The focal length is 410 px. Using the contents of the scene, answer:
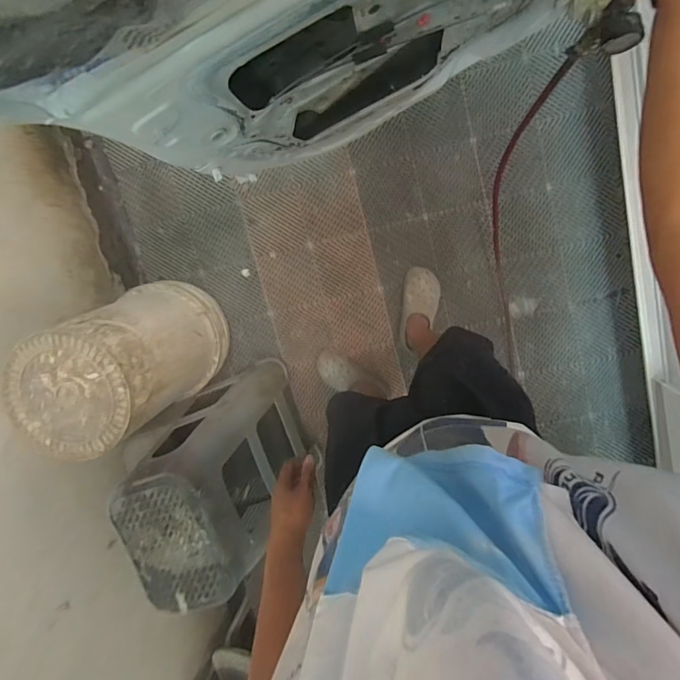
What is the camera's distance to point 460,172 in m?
1.259

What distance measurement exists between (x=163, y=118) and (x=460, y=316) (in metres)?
1.136

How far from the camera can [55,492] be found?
1.088 m

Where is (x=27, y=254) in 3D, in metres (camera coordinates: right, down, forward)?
(-0.918, -0.266, 1.224)

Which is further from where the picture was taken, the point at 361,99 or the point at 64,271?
the point at 64,271

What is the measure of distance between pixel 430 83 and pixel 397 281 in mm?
660

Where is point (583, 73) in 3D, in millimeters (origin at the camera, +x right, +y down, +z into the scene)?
(716, -785, 1067)

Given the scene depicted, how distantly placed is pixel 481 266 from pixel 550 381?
1.562 feet

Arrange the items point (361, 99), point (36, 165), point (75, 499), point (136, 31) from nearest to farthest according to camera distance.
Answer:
point (136, 31), point (361, 99), point (75, 499), point (36, 165)

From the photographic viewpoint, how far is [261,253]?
1.401m

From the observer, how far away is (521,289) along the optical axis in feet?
4.441

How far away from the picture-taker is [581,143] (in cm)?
116.4

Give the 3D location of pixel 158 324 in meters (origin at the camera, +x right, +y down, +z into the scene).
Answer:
(-0.495, -0.058, 1.155)

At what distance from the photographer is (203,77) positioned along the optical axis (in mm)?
462

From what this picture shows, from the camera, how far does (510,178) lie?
1.234 m

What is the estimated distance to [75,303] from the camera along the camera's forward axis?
136.4 centimetres

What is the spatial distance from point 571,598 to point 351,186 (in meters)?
1.269

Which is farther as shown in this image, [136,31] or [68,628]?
[68,628]

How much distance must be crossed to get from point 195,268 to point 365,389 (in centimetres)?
73.3

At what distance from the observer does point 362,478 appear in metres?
0.371

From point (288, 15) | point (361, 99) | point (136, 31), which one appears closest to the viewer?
point (136, 31)

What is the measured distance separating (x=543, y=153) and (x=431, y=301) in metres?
0.587

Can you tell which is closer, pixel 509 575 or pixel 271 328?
pixel 509 575
